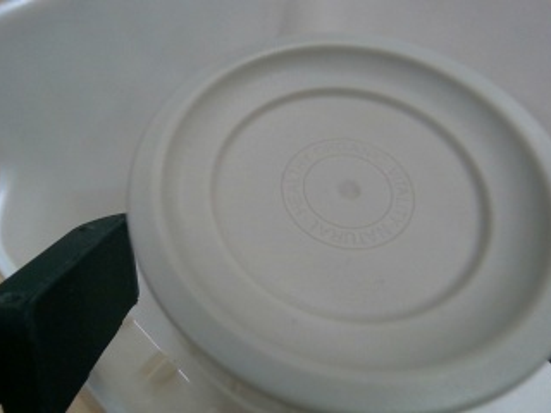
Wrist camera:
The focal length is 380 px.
Determine whether the spot at pixel (264, 128) is positioned at a distance of less than 2 inches from the camera. Write 1 for yes and 0 for no. Answer: 0
how far past the spot at pixel (527, 45) is the spot at pixel (195, 28), depth-wise
Roughly is fine. Write numbers in words. Answer: One inch.
Give the depth of the spot at pixel (396, 57) relative to the camera. Roughly is fine. Write numbers in words. Answer: Three inches.
